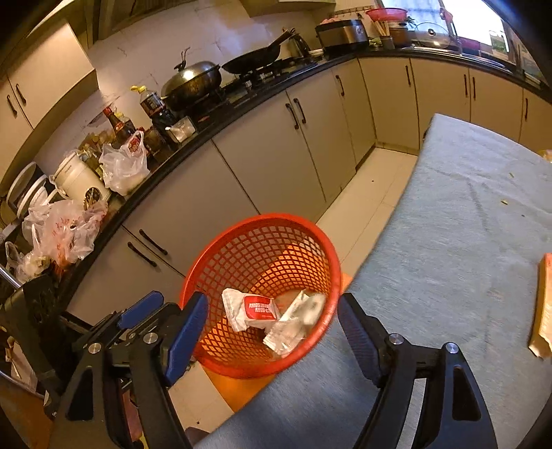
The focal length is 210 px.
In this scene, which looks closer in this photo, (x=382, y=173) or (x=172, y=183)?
(x=172, y=183)

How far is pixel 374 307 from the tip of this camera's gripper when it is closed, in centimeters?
9.9

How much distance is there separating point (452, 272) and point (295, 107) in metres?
0.865

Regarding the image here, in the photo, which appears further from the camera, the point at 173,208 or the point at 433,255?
the point at 173,208

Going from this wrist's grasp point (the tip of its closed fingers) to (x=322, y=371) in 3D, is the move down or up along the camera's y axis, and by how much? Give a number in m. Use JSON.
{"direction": "down", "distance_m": 0.075}

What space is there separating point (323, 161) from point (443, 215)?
93.8 cm

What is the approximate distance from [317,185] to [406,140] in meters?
0.838

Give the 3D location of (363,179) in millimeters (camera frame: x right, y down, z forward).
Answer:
(616, -390, 1280)

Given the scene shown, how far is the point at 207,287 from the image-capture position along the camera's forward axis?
0.298m

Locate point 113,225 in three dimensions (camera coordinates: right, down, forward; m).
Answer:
(-0.462, -0.037, 0.493)

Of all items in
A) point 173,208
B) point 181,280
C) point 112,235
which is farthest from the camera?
point 181,280

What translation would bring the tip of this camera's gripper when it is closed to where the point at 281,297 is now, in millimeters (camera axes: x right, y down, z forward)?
(17, 76, 260)

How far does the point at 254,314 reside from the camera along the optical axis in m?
0.313

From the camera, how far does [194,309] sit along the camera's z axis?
0.094 meters

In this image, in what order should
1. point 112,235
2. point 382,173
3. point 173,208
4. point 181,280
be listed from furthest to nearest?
point 382,173, point 181,280, point 173,208, point 112,235

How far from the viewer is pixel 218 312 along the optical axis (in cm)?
30.3

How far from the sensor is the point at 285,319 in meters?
0.330

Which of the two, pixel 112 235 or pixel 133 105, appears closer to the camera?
pixel 112 235

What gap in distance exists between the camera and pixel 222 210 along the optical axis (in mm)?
748

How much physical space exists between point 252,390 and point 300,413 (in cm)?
22.6

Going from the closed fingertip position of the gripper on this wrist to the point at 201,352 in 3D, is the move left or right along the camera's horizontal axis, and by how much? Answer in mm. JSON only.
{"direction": "left", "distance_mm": 80}

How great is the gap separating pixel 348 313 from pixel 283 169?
2.762 feet

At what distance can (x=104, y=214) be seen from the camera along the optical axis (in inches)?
19.38

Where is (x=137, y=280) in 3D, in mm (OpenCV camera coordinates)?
(-456, 143, 602)

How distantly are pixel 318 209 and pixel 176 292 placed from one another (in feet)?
2.785

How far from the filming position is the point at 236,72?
83.5 centimetres

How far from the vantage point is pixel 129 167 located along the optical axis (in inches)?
19.22
